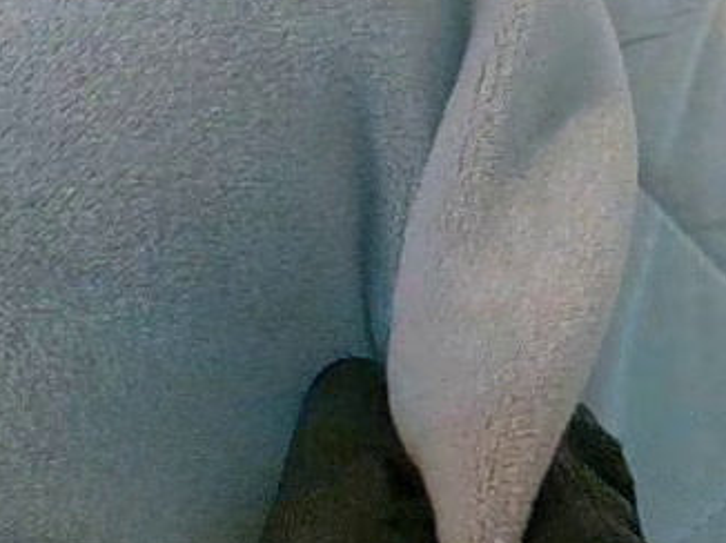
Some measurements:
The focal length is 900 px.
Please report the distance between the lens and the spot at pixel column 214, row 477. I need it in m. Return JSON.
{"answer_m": 0.082}
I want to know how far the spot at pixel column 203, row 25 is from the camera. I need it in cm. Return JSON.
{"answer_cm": 8.8}
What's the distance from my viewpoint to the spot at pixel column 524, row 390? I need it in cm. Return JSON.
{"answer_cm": 7.0}
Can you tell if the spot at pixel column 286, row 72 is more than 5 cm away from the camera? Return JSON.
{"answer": true}
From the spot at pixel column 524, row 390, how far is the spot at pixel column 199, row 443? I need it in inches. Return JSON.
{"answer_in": 1.2}
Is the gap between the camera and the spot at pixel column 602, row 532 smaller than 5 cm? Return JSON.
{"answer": false}
